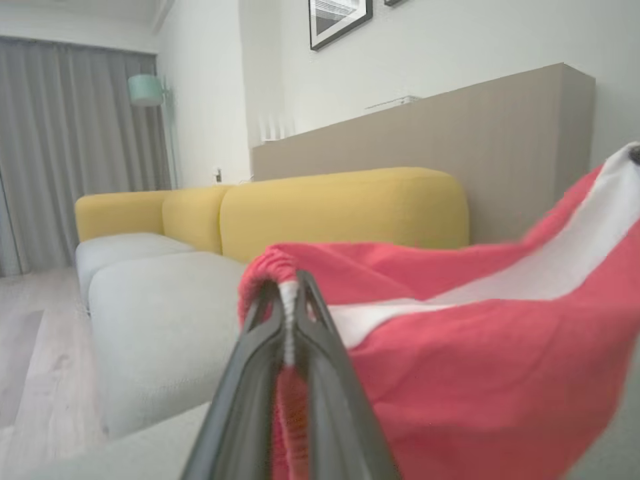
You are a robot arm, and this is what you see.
<question>Depth check: is the spot at <151, 151> in front of the spot at <630, 74> from the camera's point of view?</question>
<answer>no</answer>
<question>For this image, is the spot at <162, 152> less than 700 centimeters away from the camera?</question>
<answer>yes</answer>
<question>what depth is the spot at <417, 85> at</question>
<answer>135 centimeters</answer>
<question>What's the distance from my viewpoint to the spot at <158, 461>?</question>
<answer>30 centimeters</answer>
<question>Estimate the real-world distance between the spot at <162, 152> and the spot at <54, 361>.</question>
<answer>261 centimeters</answer>
<question>Any idea how far the spot at <417, 85> is from the spot at <68, 276>?</question>
<answer>277 centimeters</answer>
<question>Which one's further back, the spot at <68, 276> or the spot at <54, 361>?</question>
<answer>the spot at <68, 276></answer>
<question>How far apart are the spot at <151, 151> and the spot at <158, 461> in real space, point to point?</question>
<answer>349 centimeters</answer>
